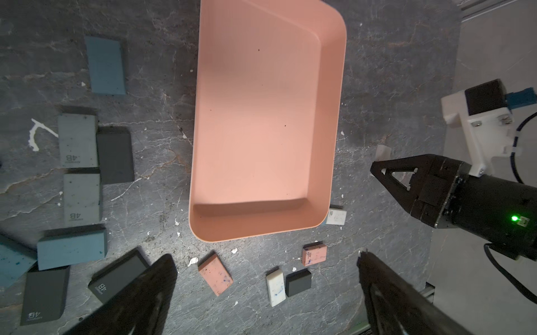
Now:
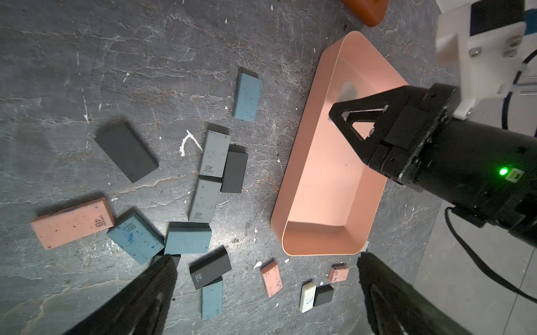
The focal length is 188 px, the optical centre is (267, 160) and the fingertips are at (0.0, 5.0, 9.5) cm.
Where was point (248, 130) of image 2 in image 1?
[126, 106]
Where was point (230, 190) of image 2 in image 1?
[115, 180]
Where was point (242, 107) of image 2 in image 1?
[99, 78]
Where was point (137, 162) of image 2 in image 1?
out of view
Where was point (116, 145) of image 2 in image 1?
out of view
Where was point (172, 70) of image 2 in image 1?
out of view
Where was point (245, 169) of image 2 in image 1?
[133, 153]
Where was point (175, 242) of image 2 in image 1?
[52, 253]
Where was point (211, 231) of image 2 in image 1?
[106, 233]
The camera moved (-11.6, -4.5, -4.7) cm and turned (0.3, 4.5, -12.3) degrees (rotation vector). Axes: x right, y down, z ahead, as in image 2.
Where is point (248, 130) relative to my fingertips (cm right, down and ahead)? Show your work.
In image 1: (126, 106)
Lens distortion: small
Corrected for the turn = (126, 106) rotated by (-0.3, -4.5, 12.3) degrees = (118, 72)
Disparity in x = 118 - 248 = -130 px
Pixels from centre = 118 - 267 = -149 px
Depth = (focal length * move right - pixels from centre * move ahead) / disparity = (188 * (-11.6) - (-149) * (-4.7)) / (-130) = (-2180.8 - 700.3) / (-130) = -2881.1 / (-130) = 22.2 cm
Right of the camera ≈ -2.3 cm
Down from the camera ≈ -3.3 cm
From the fingertips = (right, down, depth) - fingertips = (-2.3, -3.3, 22.2) - (0.0, 5.0, 9.5) = (-2.3, -8.3, 12.7) cm
Between the fingers? no
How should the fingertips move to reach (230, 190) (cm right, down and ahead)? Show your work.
In image 1: (115, 180)
Lens distortion: small
Corrected for the turn = (115, 180) rotated by (-0.3, -4.5, 12.3) degrees = (88, 146)
Disparity in x = 88 - 230 = -142 px
Pixels from centre = 88 - 267 = -179 px
Depth = (focal length * move right - pixels from centre * move ahead) / disparity = (188 * (-11.6) - (-179) * (-4.7)) / (-142) = (-2180.8 - 841.3) / (-142) = -3022.1 / (-142) = 21.3 cm
Right of the camera ≈ -4.2 cm
Down from the camera ≈ 3.2 cm
From the fingertips = (right, down, depth) - fingertips = (-4.2, 3.2, 21.3) - (0.0, 5.0, 9.5) = (-4.2, -1.8, 11.8) cm
Between the fingers? no
